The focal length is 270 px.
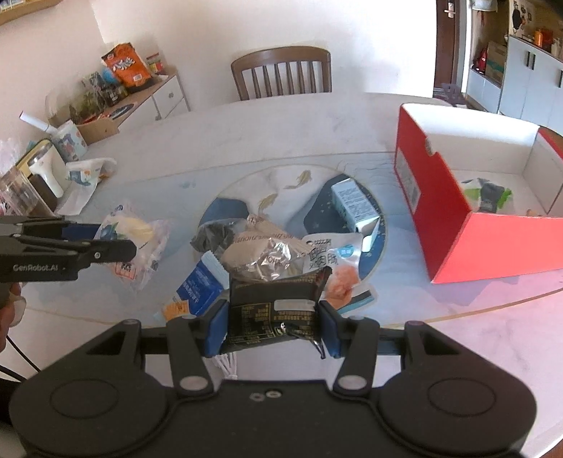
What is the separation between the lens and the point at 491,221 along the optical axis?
0.168m

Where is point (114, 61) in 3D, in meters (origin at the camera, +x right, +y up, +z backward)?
(-0.695, 0.724, -0.818)

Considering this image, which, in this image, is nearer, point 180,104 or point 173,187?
point 173,187

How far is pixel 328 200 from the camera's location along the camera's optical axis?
1.150 feet

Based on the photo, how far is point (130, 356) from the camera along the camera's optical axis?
0.062 m

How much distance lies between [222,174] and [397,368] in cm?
36.5

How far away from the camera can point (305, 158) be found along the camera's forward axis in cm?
42.1

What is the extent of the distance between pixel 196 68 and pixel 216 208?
1.068 m

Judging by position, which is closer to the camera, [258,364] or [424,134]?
[258,364]

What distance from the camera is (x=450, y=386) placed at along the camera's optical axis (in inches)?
1.84

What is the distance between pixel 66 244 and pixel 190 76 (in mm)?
1260

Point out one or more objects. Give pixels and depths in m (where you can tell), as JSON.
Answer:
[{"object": "small pale-blue carton", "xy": [355, 209], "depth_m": 0.291}, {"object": "crumpled silver foil bag", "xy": [266, 256], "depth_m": 0.249}, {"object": "red box", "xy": [496, 242], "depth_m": 0.187}, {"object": "black snack packet", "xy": [276, 307], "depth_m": 0.128}, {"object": "tabletop", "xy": [287, 126], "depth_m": 0.504}, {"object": "dark clear bag", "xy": [213, 238]}]

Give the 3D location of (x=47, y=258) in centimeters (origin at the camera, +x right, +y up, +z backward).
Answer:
(-15.1, -1.7, -12.4)

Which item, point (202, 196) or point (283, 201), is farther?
point (202, 196)

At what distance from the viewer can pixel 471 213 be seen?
0.550ft

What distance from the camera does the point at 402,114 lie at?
11.78 inches

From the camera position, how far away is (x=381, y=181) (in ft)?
1.192

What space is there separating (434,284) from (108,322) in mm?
379
